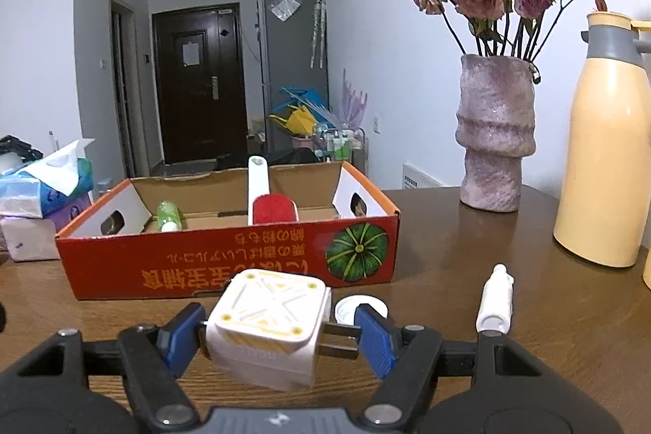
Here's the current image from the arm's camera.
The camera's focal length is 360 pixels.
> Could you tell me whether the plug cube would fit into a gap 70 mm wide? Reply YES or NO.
YES
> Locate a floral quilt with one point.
I can't answer that: there isn't a floral quilt in the photo.
